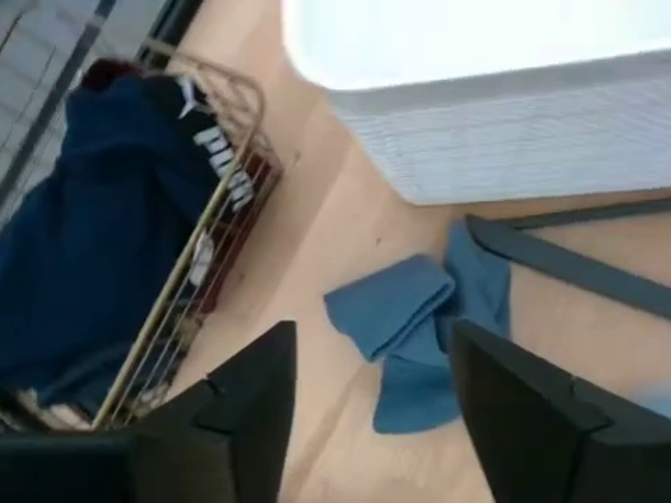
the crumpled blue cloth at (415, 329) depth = 0.296 meters
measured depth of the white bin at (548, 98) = 0.160 meters
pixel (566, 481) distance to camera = 0.062 meters
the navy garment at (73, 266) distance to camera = 0.282 meters
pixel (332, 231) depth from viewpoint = 0.373 meters
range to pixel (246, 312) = 0.378 meters
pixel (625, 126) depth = 0.189 meters
